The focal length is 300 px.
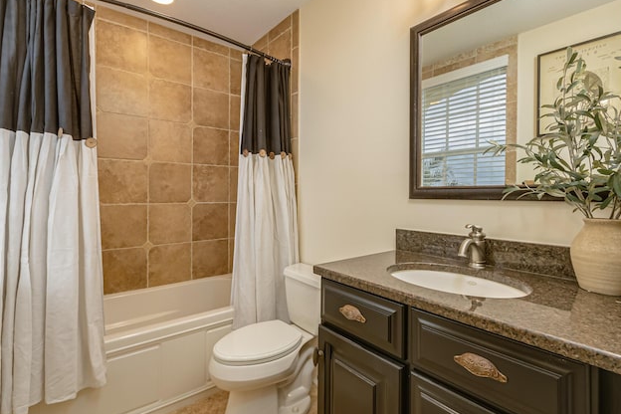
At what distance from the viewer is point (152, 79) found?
2.20m

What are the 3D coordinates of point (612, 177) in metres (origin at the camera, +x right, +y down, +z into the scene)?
(0.71, -0.07, 0.70)

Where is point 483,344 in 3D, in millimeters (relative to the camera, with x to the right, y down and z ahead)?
(381, 304, 654)

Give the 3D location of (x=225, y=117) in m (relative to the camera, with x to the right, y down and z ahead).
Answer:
(-0.74, -0.77, 2.56)

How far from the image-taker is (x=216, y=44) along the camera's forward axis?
248 centimetres

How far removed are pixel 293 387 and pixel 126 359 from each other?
883 mm

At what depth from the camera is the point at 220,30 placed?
2.33m

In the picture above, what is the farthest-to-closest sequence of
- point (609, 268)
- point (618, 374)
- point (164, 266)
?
point (164, 266)
point (609, 268)
point (618, 374)

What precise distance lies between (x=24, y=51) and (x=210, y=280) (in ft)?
6.01

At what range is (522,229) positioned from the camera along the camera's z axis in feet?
3.49

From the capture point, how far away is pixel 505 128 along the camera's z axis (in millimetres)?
1111

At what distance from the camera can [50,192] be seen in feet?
4.44

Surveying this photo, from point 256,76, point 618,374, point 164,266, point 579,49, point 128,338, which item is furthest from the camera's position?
point 164,266

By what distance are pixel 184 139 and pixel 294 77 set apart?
1.00 m

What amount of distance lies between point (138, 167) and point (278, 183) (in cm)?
105

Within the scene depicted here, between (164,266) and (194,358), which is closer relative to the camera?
(194,358)

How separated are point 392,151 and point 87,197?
1.51 m

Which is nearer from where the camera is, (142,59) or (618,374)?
(618,374)

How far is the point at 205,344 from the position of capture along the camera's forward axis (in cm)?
175

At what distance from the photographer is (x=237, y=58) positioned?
8.55 ft

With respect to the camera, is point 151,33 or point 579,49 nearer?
point 579,49

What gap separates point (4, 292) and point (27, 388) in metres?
0.43

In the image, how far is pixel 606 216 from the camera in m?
0.92
